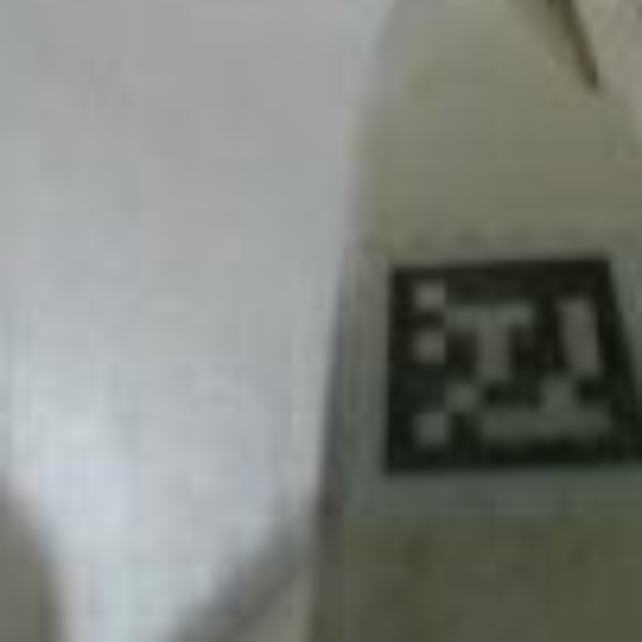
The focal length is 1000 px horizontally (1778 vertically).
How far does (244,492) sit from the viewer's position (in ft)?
0.521

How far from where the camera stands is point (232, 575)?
0.533 ft

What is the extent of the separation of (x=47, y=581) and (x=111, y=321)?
0.028m

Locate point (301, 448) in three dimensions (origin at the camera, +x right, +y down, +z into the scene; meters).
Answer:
(-0.003, 0.011, 0.156)

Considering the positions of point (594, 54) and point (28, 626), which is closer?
point (594, 54)

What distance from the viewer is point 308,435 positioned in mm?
155

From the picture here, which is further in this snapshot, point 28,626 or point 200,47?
point 28,626

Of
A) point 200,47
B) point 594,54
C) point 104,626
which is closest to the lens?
point 594,54

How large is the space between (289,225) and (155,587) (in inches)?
1.64

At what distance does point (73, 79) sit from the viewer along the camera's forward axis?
0.145 meters

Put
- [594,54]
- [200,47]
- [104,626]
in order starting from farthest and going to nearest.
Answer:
[104,626] → [200,47] → [594,54]

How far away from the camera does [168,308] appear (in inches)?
5.99

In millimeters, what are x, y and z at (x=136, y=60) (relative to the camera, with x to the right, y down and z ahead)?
(-25, -20, 143)

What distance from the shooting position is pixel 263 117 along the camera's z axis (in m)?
0.143

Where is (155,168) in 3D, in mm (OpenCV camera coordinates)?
(-23, -12, 147)

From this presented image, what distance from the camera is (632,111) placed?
0.111 m

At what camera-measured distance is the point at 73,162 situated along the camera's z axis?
148 millimetres

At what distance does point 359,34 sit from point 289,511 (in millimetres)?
45

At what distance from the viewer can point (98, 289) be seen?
0.153m

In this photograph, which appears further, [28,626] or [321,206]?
[28,626]

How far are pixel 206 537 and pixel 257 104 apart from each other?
4.1 cm

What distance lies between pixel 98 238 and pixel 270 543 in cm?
3.7
